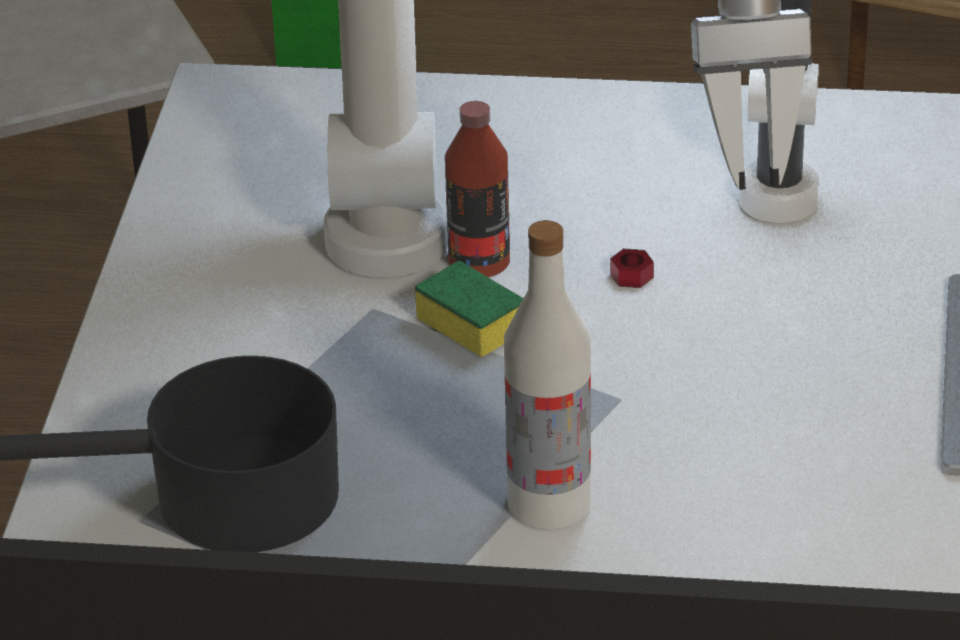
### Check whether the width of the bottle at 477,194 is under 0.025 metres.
nope

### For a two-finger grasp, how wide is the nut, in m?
0.04

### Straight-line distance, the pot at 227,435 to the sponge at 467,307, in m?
0.27

